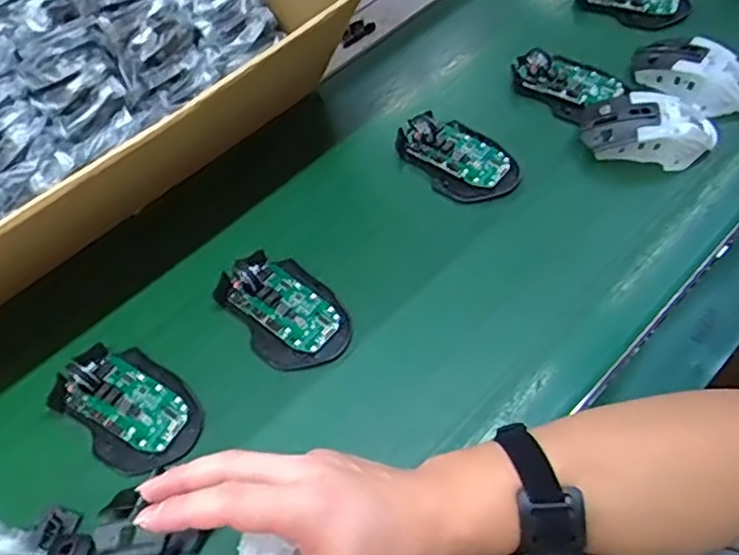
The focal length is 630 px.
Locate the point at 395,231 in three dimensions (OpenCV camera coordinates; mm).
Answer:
(25, -44, 609)

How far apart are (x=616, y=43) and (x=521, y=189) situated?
23.3cm

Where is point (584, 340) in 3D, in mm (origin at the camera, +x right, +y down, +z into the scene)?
(182, 53, 527)

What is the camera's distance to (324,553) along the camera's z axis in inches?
12.67

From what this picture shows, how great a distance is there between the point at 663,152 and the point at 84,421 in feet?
1.66

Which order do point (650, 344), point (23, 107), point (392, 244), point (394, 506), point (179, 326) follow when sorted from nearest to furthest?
point (394, 506) → point (650, 344) → point (23, 107) → point (392, 244) → point (179, 326)

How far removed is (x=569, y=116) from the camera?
0.57m

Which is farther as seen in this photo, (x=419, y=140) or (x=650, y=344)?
(x=419, y=140)

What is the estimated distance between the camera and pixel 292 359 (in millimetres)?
479

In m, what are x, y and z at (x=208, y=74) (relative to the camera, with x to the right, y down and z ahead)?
(-0.145, -0.183, 0.574)

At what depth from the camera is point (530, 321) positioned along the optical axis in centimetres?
54.3

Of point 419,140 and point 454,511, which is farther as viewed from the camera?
point 419,140

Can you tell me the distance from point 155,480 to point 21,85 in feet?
1.19

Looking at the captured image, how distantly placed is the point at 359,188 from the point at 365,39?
179 mm

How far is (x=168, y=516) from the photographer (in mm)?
318

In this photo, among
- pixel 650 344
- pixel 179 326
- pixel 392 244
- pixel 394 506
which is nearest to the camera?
pixel 394 506

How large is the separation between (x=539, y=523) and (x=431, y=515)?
5.9 cm

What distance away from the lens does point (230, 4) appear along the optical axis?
0.58 metres

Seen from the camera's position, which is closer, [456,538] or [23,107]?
[456,538]

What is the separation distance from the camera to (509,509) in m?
0.35

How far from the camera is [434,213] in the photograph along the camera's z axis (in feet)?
1.88

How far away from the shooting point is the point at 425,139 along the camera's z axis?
56.6 cm

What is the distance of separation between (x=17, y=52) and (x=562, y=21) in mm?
532
